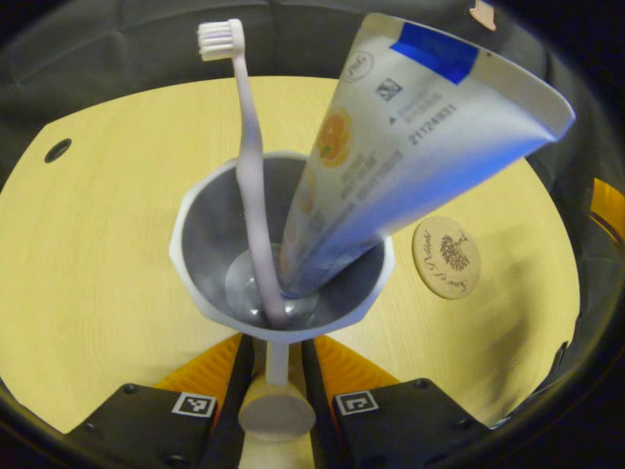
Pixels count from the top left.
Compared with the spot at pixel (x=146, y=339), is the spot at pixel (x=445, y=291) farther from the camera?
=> Yep.
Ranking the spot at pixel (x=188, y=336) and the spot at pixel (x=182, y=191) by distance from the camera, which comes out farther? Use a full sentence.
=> Of the spot at pixel (x=188, y=336) and the spot at pixel (x=182, y=191), the one farther from the camera is the spot at pixel (x=182, y=191).
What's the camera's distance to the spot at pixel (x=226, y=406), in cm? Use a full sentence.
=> The spot at pixel (x=226, y=406) appears at a camera distance of 6.0 centimeters.
